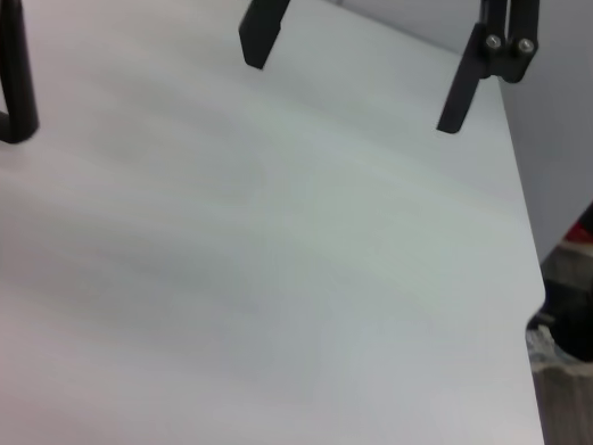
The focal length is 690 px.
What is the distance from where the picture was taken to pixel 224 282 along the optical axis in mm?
393

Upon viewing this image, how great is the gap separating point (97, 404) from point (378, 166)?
0.307 m

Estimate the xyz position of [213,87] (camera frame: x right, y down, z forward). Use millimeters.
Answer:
(-65, -107, 547)

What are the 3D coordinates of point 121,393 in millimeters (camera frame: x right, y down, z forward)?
(-81, 79, 318)

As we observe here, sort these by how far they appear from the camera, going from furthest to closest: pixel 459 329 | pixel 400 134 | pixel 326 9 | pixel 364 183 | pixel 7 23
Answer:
1. pixel 326 9
2. pixel 400 134
3. pixel 364 183
4. pixel 459 329
5. pixel 7 23

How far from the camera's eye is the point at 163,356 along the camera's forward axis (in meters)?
0.341

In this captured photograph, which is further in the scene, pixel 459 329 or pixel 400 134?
pixel 400 134

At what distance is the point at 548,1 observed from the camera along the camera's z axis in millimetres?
734

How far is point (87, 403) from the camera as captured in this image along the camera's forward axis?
308 mm

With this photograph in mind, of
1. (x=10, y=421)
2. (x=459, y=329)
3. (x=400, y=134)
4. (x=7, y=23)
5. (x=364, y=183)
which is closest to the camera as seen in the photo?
(x=10, y=421)

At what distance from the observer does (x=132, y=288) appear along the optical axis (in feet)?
1.201

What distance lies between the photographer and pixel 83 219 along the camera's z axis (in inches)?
15.40

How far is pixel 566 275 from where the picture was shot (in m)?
1.686

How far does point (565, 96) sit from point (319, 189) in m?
0.424

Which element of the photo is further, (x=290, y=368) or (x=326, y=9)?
(x=326, y=9)

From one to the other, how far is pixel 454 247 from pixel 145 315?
24.2 centimetres

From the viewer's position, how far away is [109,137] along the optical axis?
17.91 inches

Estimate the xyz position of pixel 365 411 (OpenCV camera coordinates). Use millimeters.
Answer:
(36, 98, 360)

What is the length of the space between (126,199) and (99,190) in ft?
0.055

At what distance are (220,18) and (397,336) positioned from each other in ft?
1.196

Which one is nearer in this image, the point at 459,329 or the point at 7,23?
the point at 7,23

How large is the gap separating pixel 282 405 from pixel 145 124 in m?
0.229

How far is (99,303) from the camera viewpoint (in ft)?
1.153
